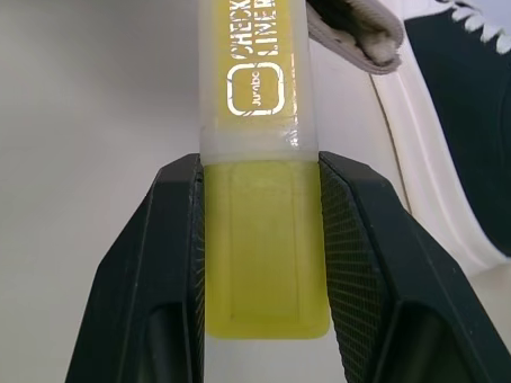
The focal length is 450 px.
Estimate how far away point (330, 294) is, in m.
0.082
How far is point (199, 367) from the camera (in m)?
0.064
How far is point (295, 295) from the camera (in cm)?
8.4
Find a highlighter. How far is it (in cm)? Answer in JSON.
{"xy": [259, 144], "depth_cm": 9.0}
